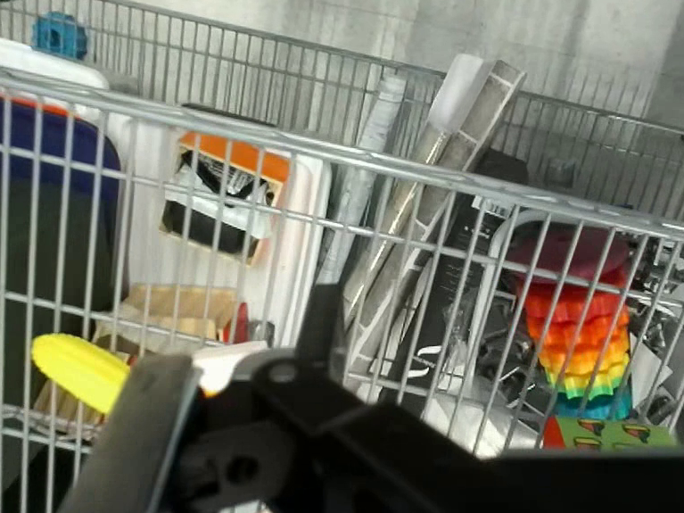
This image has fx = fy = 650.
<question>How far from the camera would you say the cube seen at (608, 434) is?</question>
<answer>81.4 cm</answer>
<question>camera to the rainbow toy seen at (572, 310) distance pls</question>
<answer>77.9 cm</answer>
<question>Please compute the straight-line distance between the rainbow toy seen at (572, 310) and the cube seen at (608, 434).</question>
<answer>17.6 cm</answer>
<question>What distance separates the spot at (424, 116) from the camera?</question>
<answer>99.9 cm</answer>
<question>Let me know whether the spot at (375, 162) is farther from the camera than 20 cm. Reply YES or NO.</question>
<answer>YES</answer>
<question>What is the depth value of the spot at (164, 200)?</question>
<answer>83.3 cm</answer>
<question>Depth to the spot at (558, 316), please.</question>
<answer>78.6 cm</answer>
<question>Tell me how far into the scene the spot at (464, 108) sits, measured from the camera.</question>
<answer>93.2 cm</answer>
